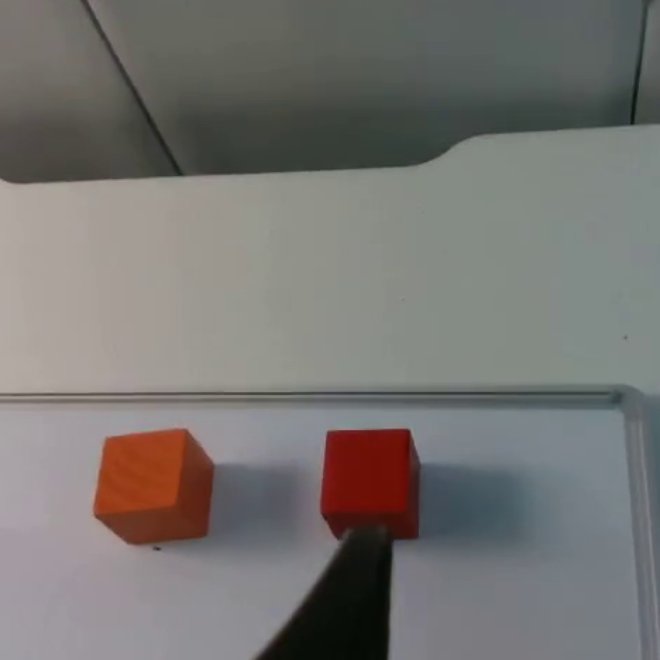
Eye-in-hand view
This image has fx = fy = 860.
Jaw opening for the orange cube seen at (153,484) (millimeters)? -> 69 millimetres
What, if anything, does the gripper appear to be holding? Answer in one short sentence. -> The gripper does not appear to be holding anything.
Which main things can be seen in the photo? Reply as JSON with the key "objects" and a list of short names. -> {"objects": ["orange cube", "red cube", "white surface with a grey raised edge", "dark gripper tip"]}
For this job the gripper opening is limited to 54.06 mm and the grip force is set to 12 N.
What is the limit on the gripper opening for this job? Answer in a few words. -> 54.06 mm
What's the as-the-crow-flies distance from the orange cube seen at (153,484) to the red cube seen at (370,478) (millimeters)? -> 124 millimetres
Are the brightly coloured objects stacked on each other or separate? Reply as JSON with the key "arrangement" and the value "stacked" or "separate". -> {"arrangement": "separate"}
